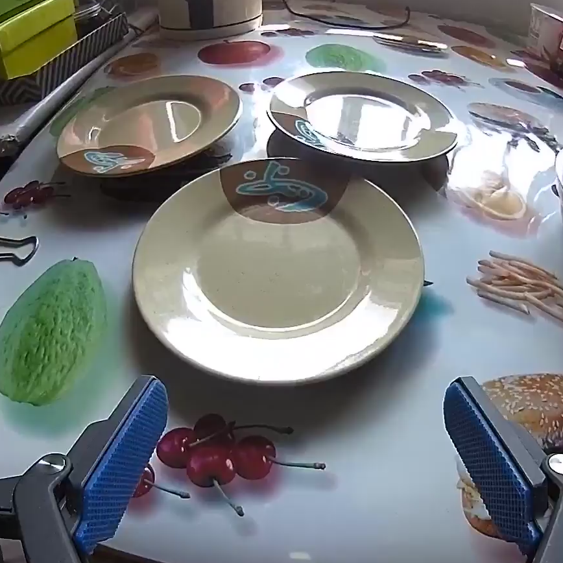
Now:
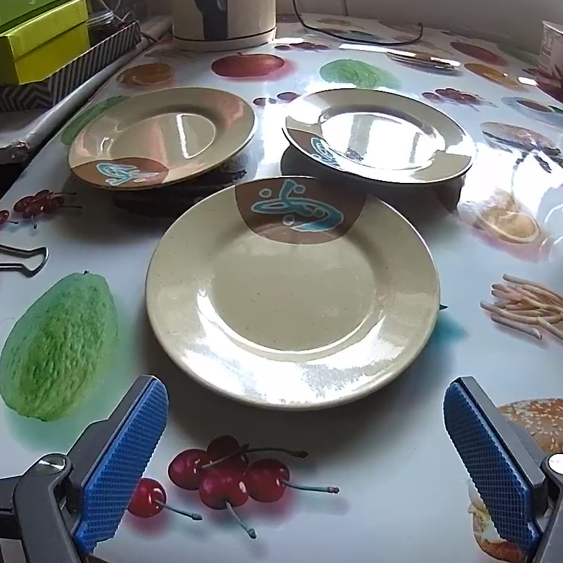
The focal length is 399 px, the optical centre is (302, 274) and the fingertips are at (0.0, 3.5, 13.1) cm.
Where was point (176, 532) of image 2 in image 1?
[165, 511]
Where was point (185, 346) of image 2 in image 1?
[171, 326]
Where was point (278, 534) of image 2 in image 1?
[266, 511]
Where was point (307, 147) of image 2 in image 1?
[291, 129]
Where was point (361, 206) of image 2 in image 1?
[345, 186]
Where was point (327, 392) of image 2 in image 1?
[312, 368]
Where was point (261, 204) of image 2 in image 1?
[245, 186]
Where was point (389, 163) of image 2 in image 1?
[374, 144]
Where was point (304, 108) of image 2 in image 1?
[289, 92]
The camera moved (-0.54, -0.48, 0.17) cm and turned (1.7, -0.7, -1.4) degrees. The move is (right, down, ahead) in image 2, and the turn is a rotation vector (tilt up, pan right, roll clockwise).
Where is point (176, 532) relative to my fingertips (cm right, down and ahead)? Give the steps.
Same point in image 1: (165, 511)
Lens distortion: too large to triangulate
Depth: about 12.6 cm
Right of the camera: about -4.9 cm
Down from the camera: about 10.1 cm
From the fingertips = (right, down, depth) - fingertips = (-4.9, 10.1, 12.6) - (0.0, 3.5, 13.1) = (-4.9, 6.6, -0.5) cm
If I closed now, would that point be between the fingertips? no
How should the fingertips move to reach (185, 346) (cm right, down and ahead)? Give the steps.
Same point in image 1: (171, 326)
Lens distortion: small
With the camera's turn undone = (171, 326) rotated by (-1.7, 0.7, 1.4) degrees = (174, 335)
Shift in x = 174 - 185 = -11 px
Pixels from centre = 174 - 302 = -128 px
Depth = (focal length * move right - pixels from centre * move ahead) / shift = (399 * (-0.54) - (-128) * 0.17) / (-11) = (-215.46 - (-21.76)) / (-11) = -193.7 / (-11) = 17.6 cm
Right of the camera: about -5.3 cm
Down from the camera: about 3.3 cm
From the fingertips = (right, down, depth) - fingertips = (-5.3, 3.3, 17.6) - (0.0, 3.5, 13.1) = (-5.3, -0.2, 4.5) cm
If I closed now, would that point be between the fingertips? no
